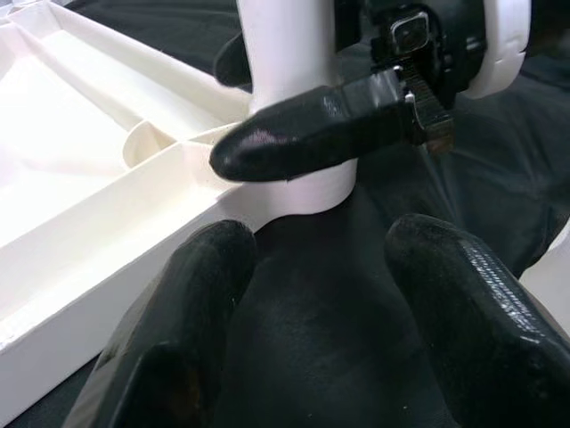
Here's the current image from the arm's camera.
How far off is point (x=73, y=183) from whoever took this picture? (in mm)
207 mm, roughly.

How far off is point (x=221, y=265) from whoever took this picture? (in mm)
79 mm, roughly.

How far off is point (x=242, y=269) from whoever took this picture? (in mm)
89 mm, roughly.

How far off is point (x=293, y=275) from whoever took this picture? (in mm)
156 mm, roughly.

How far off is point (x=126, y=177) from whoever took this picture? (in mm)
136 mm, roughly.

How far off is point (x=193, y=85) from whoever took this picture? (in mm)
213 mm, roughly.

